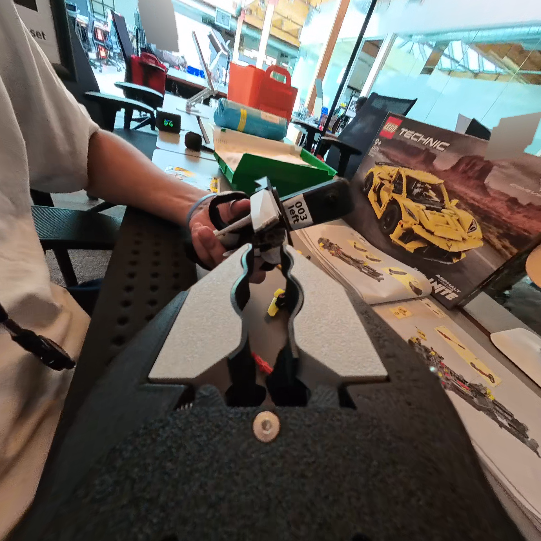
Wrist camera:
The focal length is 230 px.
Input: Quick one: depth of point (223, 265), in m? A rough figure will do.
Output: 0.11 metres
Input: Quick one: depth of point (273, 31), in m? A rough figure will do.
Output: 4.82 metres
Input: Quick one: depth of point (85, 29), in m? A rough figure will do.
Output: 4.41 metres
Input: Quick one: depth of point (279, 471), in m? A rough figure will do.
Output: 0.04 metres
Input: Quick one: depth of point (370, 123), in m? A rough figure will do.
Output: 1.39 metres
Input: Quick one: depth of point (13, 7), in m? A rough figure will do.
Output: 0.21 metres
